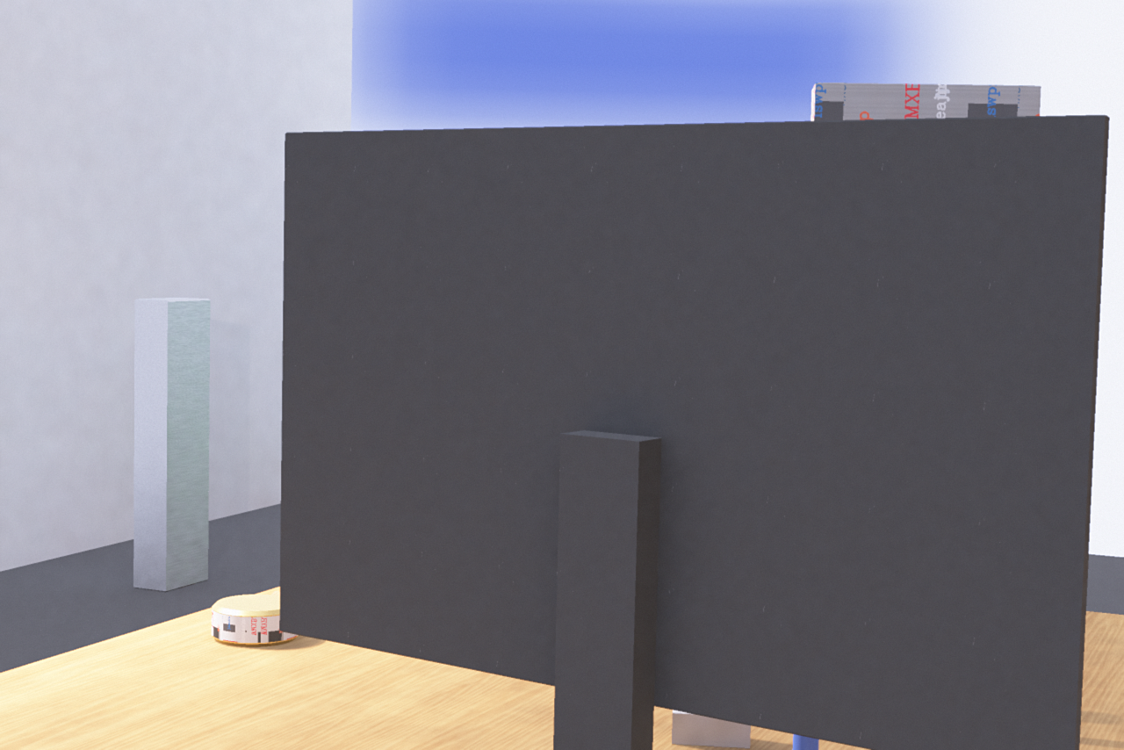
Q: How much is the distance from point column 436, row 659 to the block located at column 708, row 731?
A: 32.1 centimeters or so.
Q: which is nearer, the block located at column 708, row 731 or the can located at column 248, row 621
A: It's the block.
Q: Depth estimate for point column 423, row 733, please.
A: About 136.8 centimeters from the camera.
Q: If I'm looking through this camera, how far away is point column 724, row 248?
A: I'd say 98.1 centimeters.
